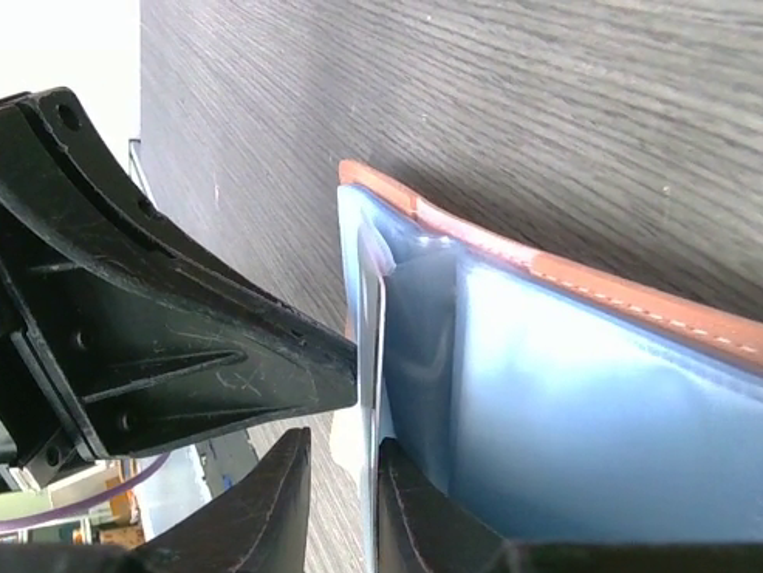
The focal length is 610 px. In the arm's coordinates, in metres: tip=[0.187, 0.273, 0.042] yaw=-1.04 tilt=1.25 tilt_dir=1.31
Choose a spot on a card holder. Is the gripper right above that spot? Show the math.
Card holder: at (584, 403)
Spot straight below the gripper: (444, 432)
Gap right in the image ≈ 0.057 m
Gap up in the image ≈ 0.019 m
Image right, in the arm's axes = (cos(yaw), sin(yaw)) = (cos(-1.04), sin(-1.04)) = (0.506, -0.862)
Image up, in the arm's axes = (-sin(yaw), cos(yaw)) = (0.862, 0.506)
Move = gap right · image right + gap up · image up = 0.057 · (0.506, -0.862) + 0.019 · (0.862, 0.506) = (0.045, -0.040) m
New position = tip + move = (0.187, 0.273) + (0.045, -0.040) = (0.232, 0.233) m
Distance to move = √(0.045² + (-0.040)²) = 0.060 m
Lined up (within 0.02 m)? 0.060 ≥ 0.02, so no
